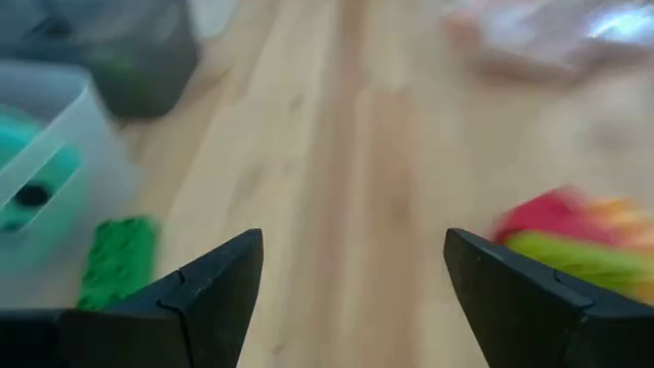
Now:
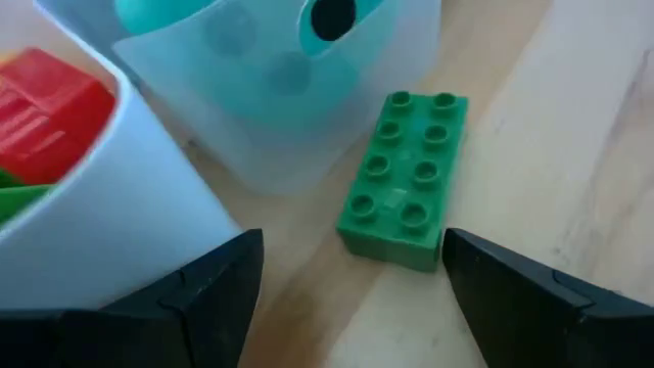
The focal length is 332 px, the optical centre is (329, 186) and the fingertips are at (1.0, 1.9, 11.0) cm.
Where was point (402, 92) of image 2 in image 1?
[106, 221]
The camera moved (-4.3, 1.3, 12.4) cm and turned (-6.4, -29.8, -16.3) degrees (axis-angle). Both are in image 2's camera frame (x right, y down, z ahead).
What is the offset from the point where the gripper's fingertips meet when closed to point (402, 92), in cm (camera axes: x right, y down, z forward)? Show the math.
Match in image 1: (106, 221)
Lens distortion: small
Corrected for the turn = (106, 221) rotated by (6.4, 29.8, 16.3) degrees = (307, 150)
Shift in x = 307 − 402 = -95 px
Pixels from centre = 307 − 329 = -22 px
Depth = (focal length × move right − pixels from centre × move ahead) / shift = (332 × (-4.3) − (-22) × 12.4) / (-95) = (-1427.6 − (-272.8)) / (-95) = -1154.8 / (-95) = 12.2 cm
Right of the camera = (x − centre x) × depth / focal length = (402 − 329) × 12.2 / 332 = 2.7 cm
Down from the camera = (y − centre y) × depth / focal length = (92 − 186) × 12.2 / 332 = -3.5 cm
From the fingertips = (right, down, depth) − fingertips = (2.7, -3.5, 12.2) − (1.0, 1.9, 11.0) = (1.7, -5.4, 1.2) cm
If I closed now, would that point be between the fingertips? no
